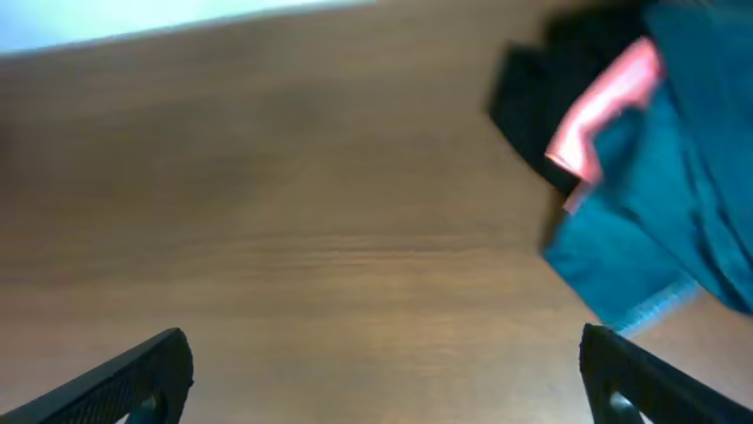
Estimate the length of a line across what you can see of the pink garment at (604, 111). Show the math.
True span ≈ 16.4 cm
Opposite edges: (567, 170), (650, 40)
Apparent span = √((650 - 567)² + (170 - 40)²) = 154 px
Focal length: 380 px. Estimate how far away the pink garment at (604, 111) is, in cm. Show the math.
Depth = focal length × true span / apparent span = 380 × 16.4 / 154 = 40.5 cm
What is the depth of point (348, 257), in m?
0.469
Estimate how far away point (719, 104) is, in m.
0.362
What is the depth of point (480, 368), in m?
0.407
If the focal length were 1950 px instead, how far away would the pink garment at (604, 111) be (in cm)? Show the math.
Depth = focal length × true span / apparent span = 1950 × 16.4 / 154 = 207.7 cm
